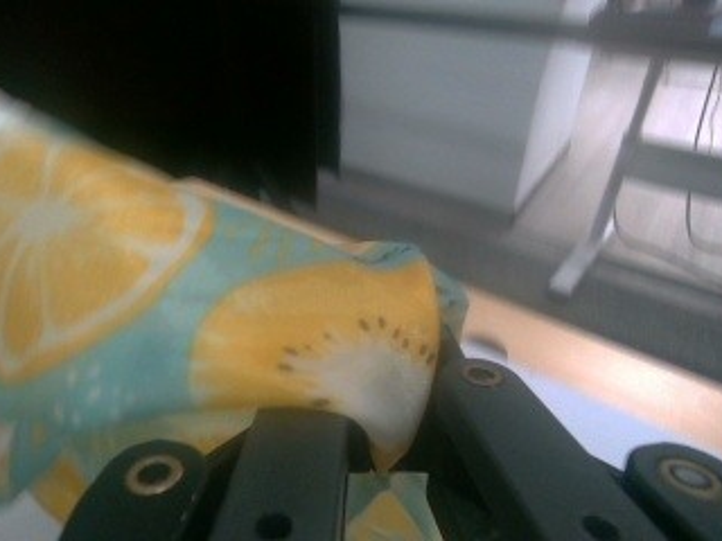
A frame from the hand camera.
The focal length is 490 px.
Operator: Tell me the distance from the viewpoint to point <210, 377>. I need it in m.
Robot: Approximately 0.077 metres.
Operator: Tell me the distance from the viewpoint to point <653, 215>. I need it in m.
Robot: Approximately 1.946 metres.
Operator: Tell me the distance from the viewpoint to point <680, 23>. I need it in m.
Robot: Approximately 1.357 metres.
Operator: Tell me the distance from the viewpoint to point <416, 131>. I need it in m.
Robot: Approximately 1.860 metres.
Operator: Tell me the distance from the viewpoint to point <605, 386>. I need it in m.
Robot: Approximately 0.460 metres.
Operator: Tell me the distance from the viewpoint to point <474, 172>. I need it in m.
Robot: Approximately 1.866 metres.
